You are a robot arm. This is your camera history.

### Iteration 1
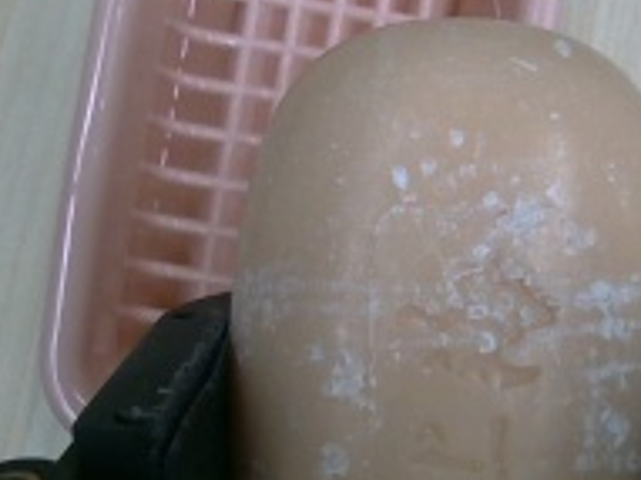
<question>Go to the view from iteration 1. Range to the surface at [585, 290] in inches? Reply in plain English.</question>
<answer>Its depth is about 2.8 in.</answer>
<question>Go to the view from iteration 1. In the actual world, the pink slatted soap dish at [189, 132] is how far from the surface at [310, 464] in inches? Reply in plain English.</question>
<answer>Close to 3.8 in.</answer>

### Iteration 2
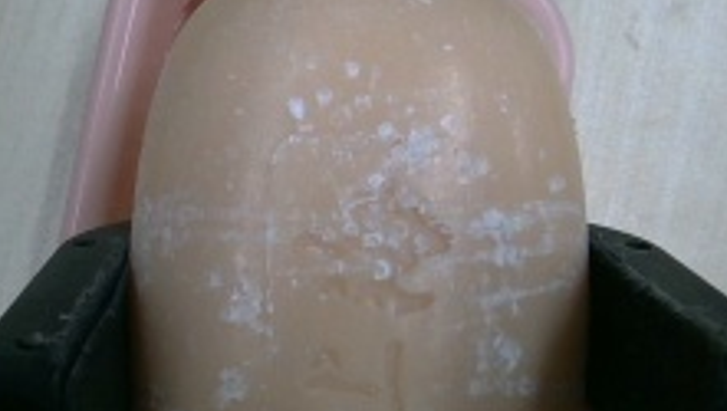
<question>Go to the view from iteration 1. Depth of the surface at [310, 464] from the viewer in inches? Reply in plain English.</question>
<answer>I'd say 3.0 in.</answer>

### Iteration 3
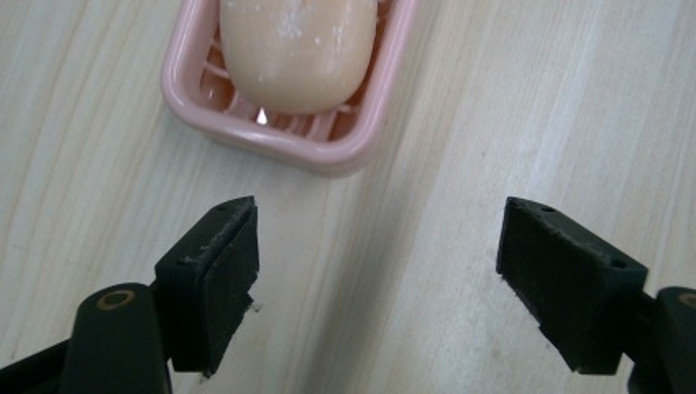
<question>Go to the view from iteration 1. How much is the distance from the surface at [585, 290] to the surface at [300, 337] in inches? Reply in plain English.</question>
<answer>About 1.2 in apart.</answer>
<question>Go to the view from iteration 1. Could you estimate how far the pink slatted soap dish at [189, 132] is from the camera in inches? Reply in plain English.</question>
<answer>The pink slatted soap dish at [189, 132] sits about 6.2 in away.</answer>
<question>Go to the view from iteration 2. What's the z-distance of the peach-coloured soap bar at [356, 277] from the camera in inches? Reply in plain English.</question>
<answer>The camera is 2.9 in from the peach-coloured soap bar at [356, 277].</answer>
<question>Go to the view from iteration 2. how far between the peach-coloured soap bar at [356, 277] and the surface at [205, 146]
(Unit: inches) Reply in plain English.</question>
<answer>I get 0.8 in.</answer>
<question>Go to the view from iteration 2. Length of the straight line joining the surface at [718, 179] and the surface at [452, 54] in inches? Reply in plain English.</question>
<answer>Looks like 4.4 in.</answer>
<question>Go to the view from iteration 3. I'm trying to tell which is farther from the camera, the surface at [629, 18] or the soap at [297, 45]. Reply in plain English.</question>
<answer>It's the surface at [629, 18].</answer>
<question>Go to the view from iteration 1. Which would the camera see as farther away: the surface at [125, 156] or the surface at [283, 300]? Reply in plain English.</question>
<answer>I'd go with the surface at [125, 156].</answer>
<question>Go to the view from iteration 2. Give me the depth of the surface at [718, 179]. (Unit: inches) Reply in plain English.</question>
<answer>Looks like 6.6 in.</answer>
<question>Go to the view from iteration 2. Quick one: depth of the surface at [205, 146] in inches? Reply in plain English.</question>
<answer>Looks like 3.0 in.</answer>
